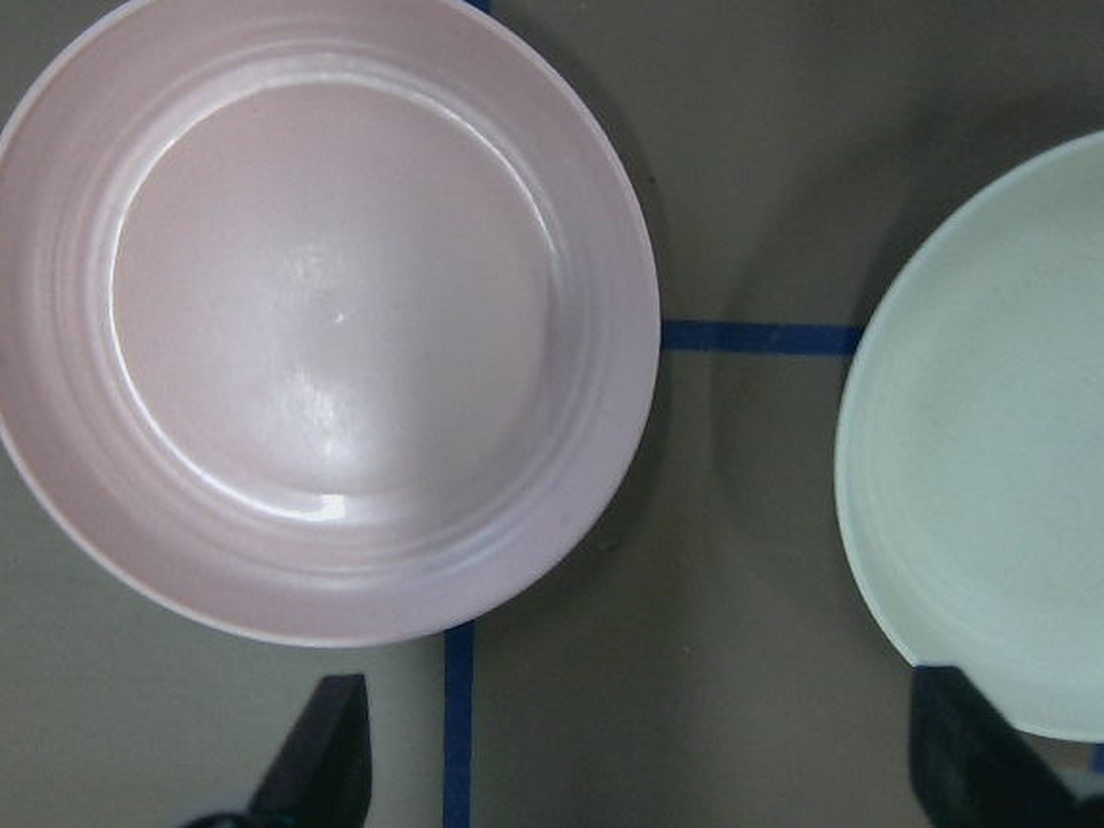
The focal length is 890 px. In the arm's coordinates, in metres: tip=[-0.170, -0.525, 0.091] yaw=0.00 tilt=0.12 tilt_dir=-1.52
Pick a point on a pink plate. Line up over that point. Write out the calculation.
Pink plate: at (313, 292)
Where the gripper would land: (602, 473)
Offset right in the picture ≈ -0.090 m
Offset up in the picture ≈ 0.055 m
Picture right, in the arm's axes = (cos(yaw), sin(yaw)) = (cos(0.00), sin(0.00)) = (1.000, 0.000)
Picture up, in the arm's axes = (-sin(yaw), cos(yaw)) = (0.000, 1.000)
Move = offset right · picture right + offset up · picture up = -0.090 · (1.000, 0.000) + 0.055 · (0.000, 1.000) = (-0.090, 0.055) m
New position = tip + move = (-0.170, -0.525) + (-0.090, 0.055) = (-0.260, -0.470) m
Length of the move = √((-0.090)² + 0.055²) = 0.105 m
Lined up before moving (within 0.02 m)? 0.105 ≥ 0.02, so no
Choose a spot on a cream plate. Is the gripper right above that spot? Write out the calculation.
Cream plate: at (1039, 447)
Where the gripper would land: (602, 473)
Offset right in the picture ≈ 0.147 m
Offset up in the picture ≈ -0.001 m
Picture right, in the arm's axes = (cos(yaw), sin(yaw)) = (cos(0.00), sin(0.00)) = (1.000, 0.000)
Picture up, in the arm's axes = (-sin(yaw), cos(yaw)) = (0.000, 1.000)
Move = offset right · picture right + offset up · picture up = 0.147 · (1.000, 0.000) + (-0.001) · (0.000, 1.000) = (0.147, -0.001) m
New position = tip + move = (-0.170, -0.525) + (0.147, -0.001) = (-0.023, -0.526) m
Length of the move = √(0.147² + (-0.001)²) = 0.147 m
Lined up (within 0.02 m)? 0.147 ≥ 0.02, so no
